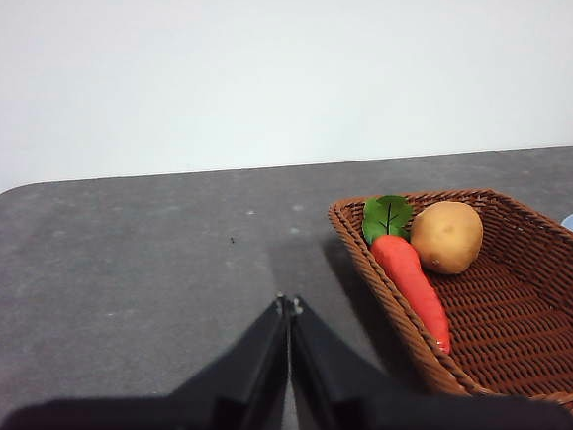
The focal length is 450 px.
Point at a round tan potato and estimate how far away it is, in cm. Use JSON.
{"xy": [448, 235], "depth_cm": 39.3}
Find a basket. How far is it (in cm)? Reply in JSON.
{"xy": [519, 309], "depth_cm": 36.8}
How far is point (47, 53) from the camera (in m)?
0.64
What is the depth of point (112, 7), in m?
0.63
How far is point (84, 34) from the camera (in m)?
0.64
